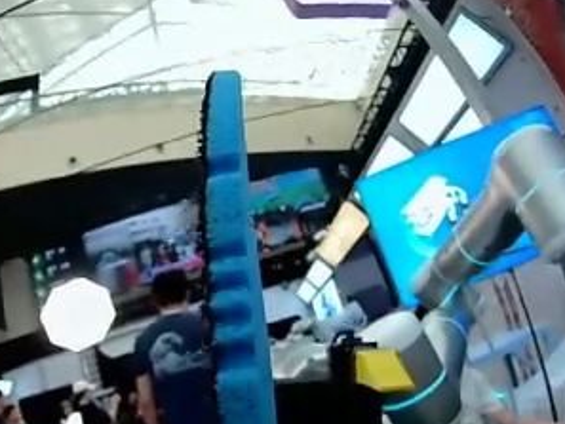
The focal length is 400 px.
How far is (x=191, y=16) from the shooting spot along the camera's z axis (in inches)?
180.36

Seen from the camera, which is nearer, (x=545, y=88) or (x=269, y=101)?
(x=545, y=88)

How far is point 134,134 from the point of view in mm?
5330

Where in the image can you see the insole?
(236, 293)

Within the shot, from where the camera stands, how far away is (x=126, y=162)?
533.0cm

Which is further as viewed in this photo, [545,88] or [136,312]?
[136,312]

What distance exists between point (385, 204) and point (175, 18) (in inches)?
160.02

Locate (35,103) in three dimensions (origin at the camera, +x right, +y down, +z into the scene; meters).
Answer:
(-3.345, -1.692, 4.717)

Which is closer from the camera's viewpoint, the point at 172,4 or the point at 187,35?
the point at 172,4

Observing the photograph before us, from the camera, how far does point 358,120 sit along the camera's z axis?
261.91 inches

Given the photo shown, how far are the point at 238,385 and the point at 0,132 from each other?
6089 mm

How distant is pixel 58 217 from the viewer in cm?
566.0

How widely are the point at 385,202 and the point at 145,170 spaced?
473.9cm

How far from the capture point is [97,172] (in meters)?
5.278

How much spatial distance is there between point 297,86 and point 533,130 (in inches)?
226.96

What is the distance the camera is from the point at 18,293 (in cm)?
550.1

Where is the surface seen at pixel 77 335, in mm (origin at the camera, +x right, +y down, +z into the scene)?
(-2554, 1422, 4346)

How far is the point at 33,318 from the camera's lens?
5.421m
